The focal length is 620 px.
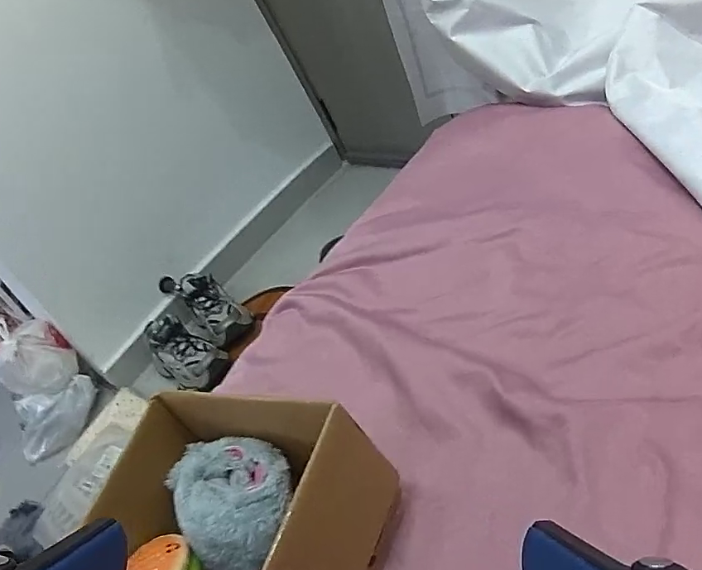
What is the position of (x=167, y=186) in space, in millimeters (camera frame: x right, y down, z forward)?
(-445, -250, 1466)

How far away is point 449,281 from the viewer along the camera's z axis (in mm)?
493

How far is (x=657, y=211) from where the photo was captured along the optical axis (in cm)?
44.6

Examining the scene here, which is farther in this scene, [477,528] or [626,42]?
[626,42]

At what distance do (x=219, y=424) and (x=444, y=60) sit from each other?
0.641 m

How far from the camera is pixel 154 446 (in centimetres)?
38.9

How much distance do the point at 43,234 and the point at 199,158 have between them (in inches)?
17.20

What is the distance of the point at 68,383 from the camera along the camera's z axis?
1344 mm

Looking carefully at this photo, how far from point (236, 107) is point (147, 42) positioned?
0.299 metres

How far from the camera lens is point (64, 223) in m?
1.302

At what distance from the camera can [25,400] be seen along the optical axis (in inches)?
51.83

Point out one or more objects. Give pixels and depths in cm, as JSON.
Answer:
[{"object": "pink bed", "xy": [596, 360], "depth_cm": 37.3}]

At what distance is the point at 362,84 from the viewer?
1558 millimetres

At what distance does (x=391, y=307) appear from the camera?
0.501 metres

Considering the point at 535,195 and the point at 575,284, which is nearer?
the point at 575,284

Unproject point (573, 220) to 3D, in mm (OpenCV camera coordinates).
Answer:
(180, -56, 482)

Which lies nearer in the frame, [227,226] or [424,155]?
[424,155]

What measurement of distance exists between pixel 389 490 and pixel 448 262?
0.228m
